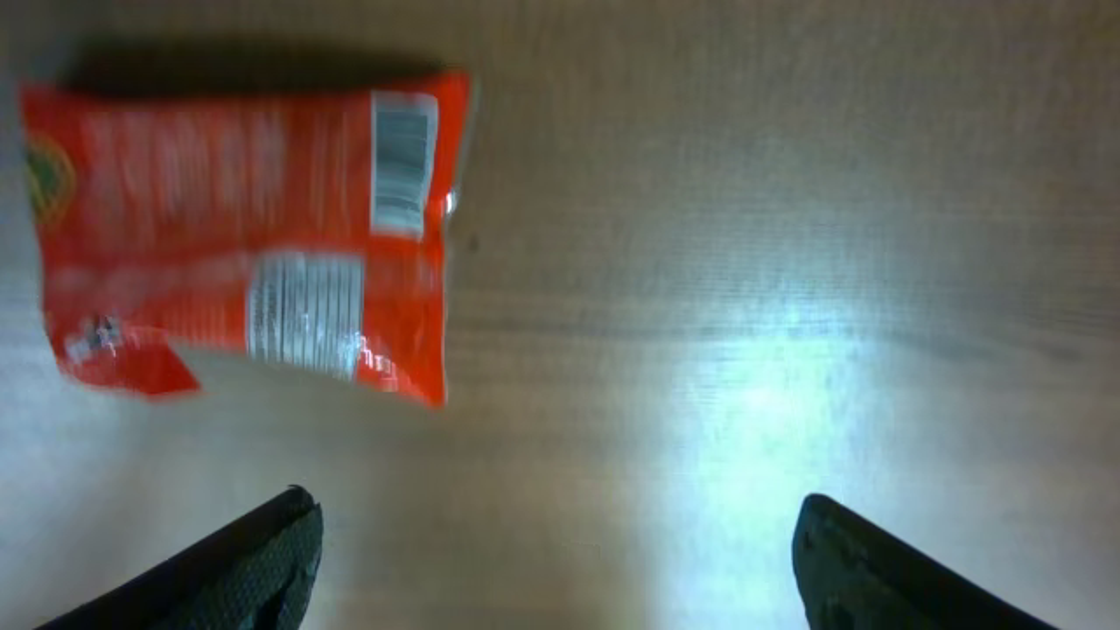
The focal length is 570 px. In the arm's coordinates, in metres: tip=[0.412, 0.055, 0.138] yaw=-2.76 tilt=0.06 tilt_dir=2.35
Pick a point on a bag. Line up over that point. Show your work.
Bag: pixel (242, 212)
Spot straight below the gripper: (548, 230)
Error right in the picture ≈ -0.105 m
Error up in the picture ≈ 0.015 m
Picture right, in the arm's axes = (cos(yaw), sin(yaw)) = (cos(-2.76), sin(-2.76)) = (-0.928, -0.372)
Picture up, in the arm's axes = (-sin(yaw), cos(yaw)) = (0.372, -0.928)
Move = error right * picture right + error up * picture up = -0.105 * (-0.928, -0.372) + 0.015 * (0.372, -0.928) = (0.103, 0.025) m
New position = tip + move = (0.412, 0.055) + (0.103, 0.025) = (0.515, 0.080) m
Length of the move = sqrt(0.103^2 + 0.025^2) = 0.106 m
Lined up already (within 0.02 m)? 0.106 >= 0.02, so no
